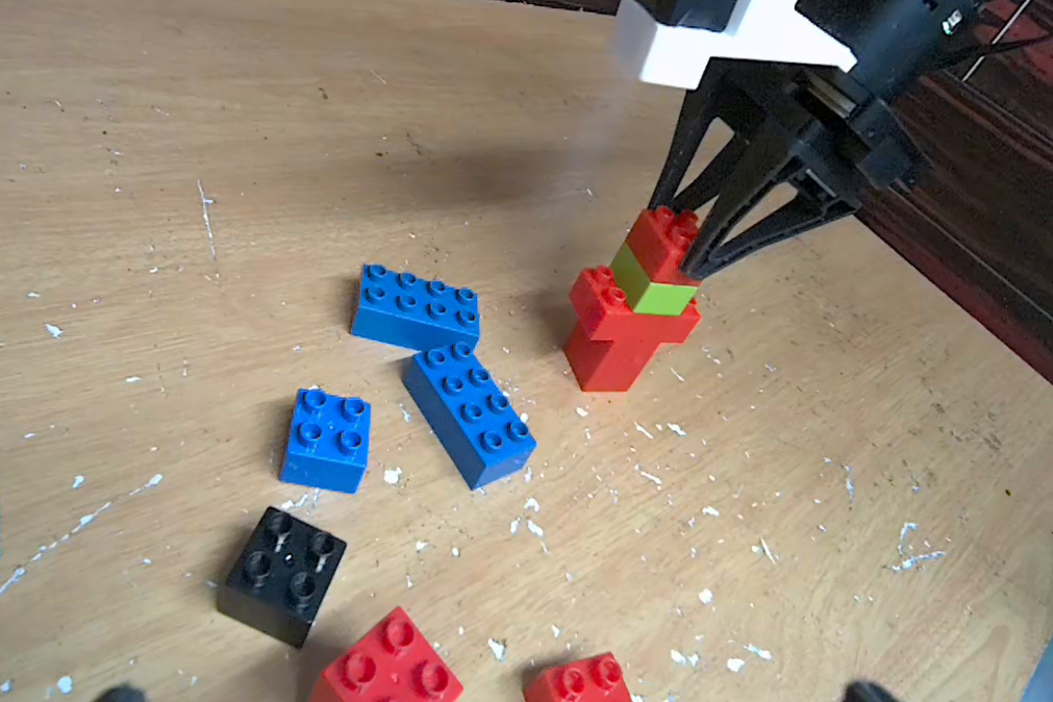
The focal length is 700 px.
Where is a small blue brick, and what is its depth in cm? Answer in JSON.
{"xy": [464, 405], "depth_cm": 30.8}
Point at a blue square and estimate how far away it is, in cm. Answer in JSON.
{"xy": [324, 461], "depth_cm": 27.2}
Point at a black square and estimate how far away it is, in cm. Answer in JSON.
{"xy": [276, 583], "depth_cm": 23.1}
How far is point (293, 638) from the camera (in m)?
0.235
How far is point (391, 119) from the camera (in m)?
0.502
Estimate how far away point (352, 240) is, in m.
0.396
